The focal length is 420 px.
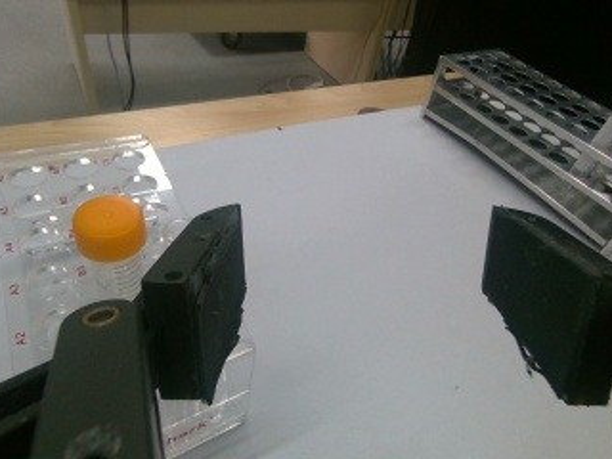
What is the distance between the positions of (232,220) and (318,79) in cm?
214.1

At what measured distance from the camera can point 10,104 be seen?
5.084 feet

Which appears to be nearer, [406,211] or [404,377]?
[404,377]

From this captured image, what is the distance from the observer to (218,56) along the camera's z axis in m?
2.10

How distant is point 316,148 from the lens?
1.309ft

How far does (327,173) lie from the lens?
0.37 meters

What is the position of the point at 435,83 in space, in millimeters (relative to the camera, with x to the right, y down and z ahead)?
(143, -162, 452)

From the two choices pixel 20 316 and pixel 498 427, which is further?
pixel 498 427

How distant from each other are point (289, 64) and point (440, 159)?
6.380 ft

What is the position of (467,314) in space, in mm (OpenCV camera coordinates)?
(111, 59, 281)

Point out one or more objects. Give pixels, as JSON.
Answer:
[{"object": "clear plastic rack", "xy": [62, 192]}]

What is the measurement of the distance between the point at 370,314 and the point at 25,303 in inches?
7.30

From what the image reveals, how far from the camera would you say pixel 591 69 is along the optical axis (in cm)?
97.2

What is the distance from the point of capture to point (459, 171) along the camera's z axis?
412 mm

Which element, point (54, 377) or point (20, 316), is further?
point (20, 316)

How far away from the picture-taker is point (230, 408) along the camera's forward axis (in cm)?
19.0

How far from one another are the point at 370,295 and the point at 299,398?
3.45 inches

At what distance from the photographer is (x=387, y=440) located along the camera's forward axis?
0.21m
